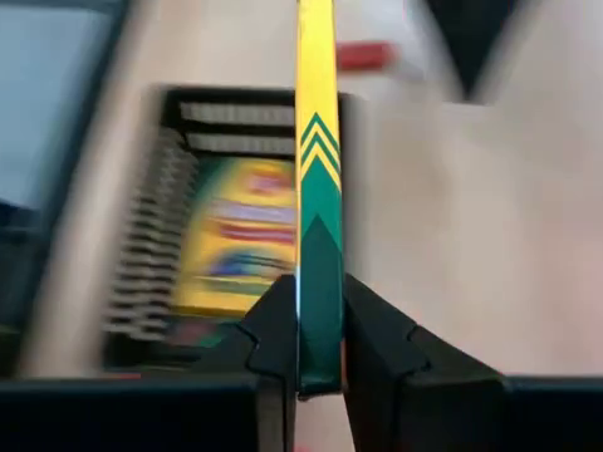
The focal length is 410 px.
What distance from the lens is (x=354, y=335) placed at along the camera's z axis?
0.266ft

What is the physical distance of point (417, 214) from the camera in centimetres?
25.9

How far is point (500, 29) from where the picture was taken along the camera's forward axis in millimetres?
205

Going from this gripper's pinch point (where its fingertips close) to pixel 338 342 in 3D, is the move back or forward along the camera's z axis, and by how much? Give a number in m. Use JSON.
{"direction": "back", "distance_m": 0.028}

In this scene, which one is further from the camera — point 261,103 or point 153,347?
point 261,103

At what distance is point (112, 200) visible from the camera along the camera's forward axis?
10.10 inches

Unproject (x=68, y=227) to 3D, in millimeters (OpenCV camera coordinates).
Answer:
(-148, 1, 248)

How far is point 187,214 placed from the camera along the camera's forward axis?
0.782ft

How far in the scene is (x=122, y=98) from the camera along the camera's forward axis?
0.952 ft

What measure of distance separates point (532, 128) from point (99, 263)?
30.1cm

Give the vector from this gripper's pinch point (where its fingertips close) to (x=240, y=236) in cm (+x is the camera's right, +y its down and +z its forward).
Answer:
(-3.9, -1.2, 12.1)

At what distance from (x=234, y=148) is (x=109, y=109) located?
107 mm

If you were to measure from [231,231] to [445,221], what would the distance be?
13.2 centimetres

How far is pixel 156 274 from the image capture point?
8.38 inches

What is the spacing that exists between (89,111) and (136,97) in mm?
34

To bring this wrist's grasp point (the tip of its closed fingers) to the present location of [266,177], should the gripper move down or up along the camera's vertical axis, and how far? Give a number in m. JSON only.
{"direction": "up", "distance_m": 0.047}

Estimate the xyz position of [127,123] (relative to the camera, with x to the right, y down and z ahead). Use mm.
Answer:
(-124, -73, 281)

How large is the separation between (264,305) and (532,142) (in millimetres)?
271

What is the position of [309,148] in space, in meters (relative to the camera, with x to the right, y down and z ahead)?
(0.002, -0.018, 0.098)

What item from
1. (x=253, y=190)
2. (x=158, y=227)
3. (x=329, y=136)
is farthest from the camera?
(x=253, y=190)

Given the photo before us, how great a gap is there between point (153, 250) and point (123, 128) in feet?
0.380

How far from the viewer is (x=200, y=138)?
0.813 ft

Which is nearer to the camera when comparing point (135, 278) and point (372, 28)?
point (135, 278)

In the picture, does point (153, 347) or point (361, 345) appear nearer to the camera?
point (361, 345)

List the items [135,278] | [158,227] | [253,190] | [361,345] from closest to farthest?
[361,345] < [135,278] < [158,227] < [253,190]

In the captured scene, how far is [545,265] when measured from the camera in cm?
24.8

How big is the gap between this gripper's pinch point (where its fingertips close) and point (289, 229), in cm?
12.6
